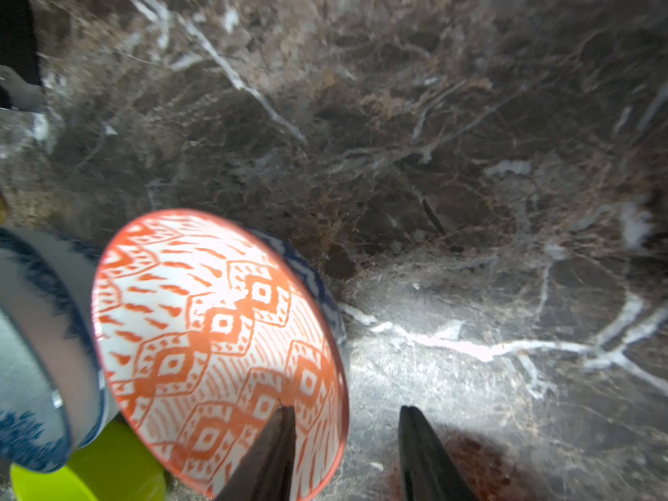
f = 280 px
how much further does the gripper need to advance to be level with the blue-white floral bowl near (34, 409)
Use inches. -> Something like 1.9 inches.
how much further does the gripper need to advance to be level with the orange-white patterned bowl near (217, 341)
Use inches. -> Something like 1.8 inches.
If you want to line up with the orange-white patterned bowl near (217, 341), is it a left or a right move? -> Hmm, left.
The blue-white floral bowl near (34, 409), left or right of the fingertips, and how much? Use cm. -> 18.5 centimetres to the left, approximately.
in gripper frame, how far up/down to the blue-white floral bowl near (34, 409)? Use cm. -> Shift 6.2 centimetres down.
